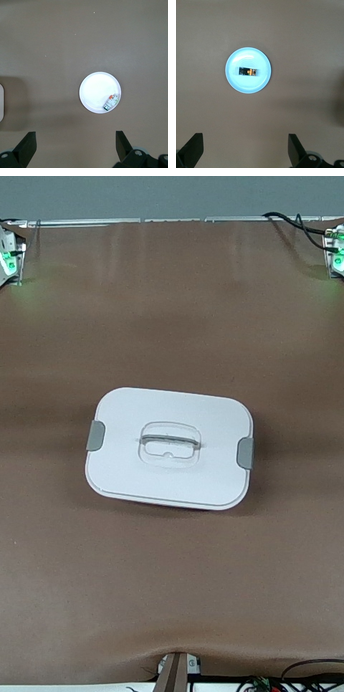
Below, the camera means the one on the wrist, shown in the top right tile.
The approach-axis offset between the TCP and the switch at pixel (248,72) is 0.426 m.
